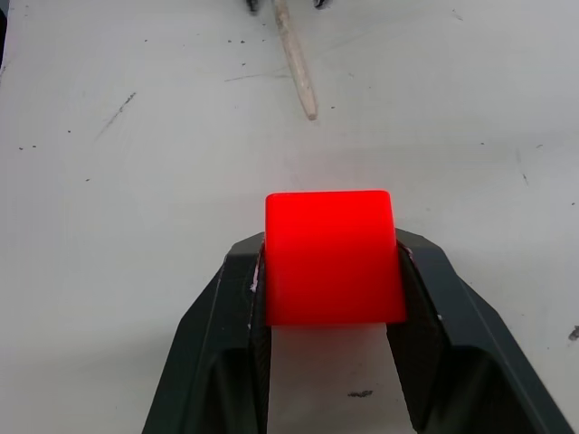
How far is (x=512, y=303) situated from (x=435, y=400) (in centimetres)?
4.9

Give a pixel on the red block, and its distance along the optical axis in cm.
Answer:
(332, 256), 7.8 cm

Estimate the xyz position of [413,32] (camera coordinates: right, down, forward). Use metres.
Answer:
(0.047, -0.069, 0.133)

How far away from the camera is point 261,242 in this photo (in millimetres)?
84

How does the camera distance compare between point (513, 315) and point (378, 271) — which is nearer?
point (378, 271)

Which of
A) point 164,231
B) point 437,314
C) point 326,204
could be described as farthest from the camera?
point 164,231

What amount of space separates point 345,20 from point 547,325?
0.122 metres

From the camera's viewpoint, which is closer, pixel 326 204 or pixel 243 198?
pixel 326 204

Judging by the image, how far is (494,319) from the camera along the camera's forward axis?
6.2 cm

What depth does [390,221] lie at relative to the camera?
80 millimetres

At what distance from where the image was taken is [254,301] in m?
0.066

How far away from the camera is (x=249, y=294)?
67 millimetres

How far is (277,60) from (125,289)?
92 mm

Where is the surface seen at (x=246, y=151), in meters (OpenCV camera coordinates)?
(-0.014, -0.020, 0.114)

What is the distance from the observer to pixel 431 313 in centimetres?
6.2

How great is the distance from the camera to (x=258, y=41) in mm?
131

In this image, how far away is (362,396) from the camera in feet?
0.268
